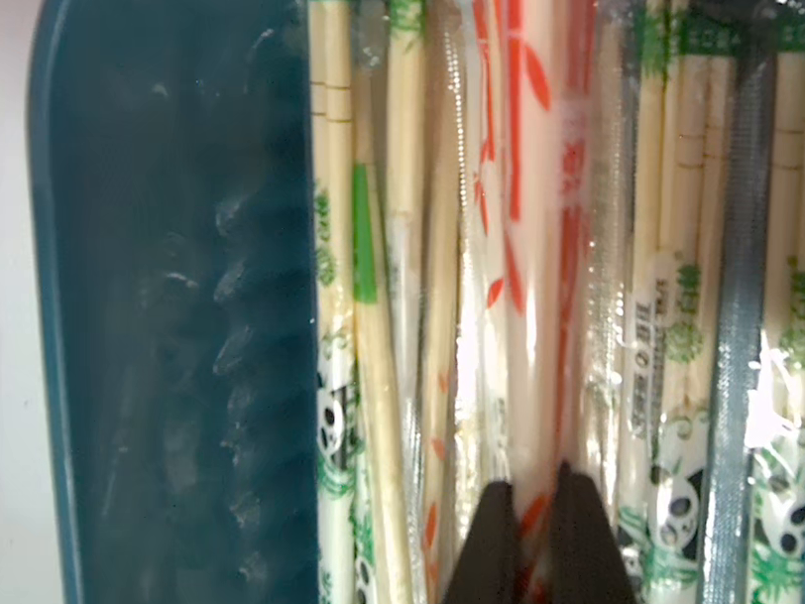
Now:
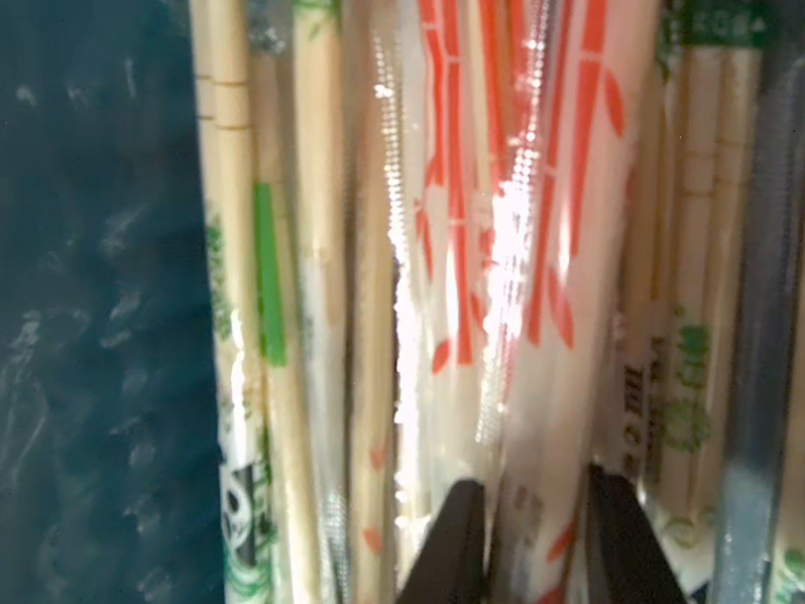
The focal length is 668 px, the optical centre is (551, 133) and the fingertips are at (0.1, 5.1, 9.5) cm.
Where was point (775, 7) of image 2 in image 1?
[746, 26]
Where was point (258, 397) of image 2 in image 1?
[350, 332]
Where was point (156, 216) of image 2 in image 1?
[261, 198]
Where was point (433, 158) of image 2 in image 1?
[487, 140]
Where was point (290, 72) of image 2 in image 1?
[385, 79]
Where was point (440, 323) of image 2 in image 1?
[493, 270]
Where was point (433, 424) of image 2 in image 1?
[488, 352]
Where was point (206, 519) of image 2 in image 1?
[293, 450]
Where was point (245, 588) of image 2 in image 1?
[338, 488]
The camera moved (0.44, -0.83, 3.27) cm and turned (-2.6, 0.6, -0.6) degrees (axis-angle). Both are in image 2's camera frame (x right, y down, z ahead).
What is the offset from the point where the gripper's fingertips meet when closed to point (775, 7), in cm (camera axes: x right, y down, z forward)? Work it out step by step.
Match in image 1: (746, 26)
Lens distortion: small
Without the rotation = (746, 26) rotated by (2.6, -0.6, 0.6) degrees = (741, -3)
Disparity in x = 741 − 775 = -34 px
Pixels from centre = 741 − 551 = 190 px
Depth = (focal length × move right − pixels from centre × move ahead) / disparity = (668 × 0.44 − 190 × 3.27) / (-34) = (293.92 − 621.3) / (-34) = -327.38 / (-34) = 9.6 cm
Right of the camera = (x − centre x) × depth / focal length = (775 − 551) × 9.6 / 668 = 3.2 cm
Down from the camera = (y − centre y) × depth / focal length = (7 − 133) × 9.6 / 668 = -1.8 cm
Offset = (right, down, depth) − fingertips = (3.2, -1.8, 9.6) − (0.1, 5.1, 9.5) = (3.1, -6.9, 0.1) cm
Would the fingertips close on that exact spot? no
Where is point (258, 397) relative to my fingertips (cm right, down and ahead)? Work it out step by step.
Match in image 1: (350, 332)
Lens distortion: small
Without the rotation = (350, 332) rotated by (2.6, -0.6, 0.6) degrees = (343, 298)
Disparity in y = 298 − 397 = -99 px
Pixels from centre = 298 − 133 = 165 px
Depth = (focal length × move down − pixels from centre × move ahead) / disparity = (668 × (-0.83) − 165 × 3.27) / (-99) = (-554.44 − 539.55) / (-99) = -1093.99 / (-99) = 11.1 cm
Right of the camera ≈ -4.8 cm
Down from the camera ≈ 4.0 cm
Offset = (right, down, depth) − fingertips = (-4.8, 4.0, 11.1) − (0.1, 5.1, 9.5) = (-4.9, -1.1, 1.6) cm
Would the fingertips close on that exact spot? no
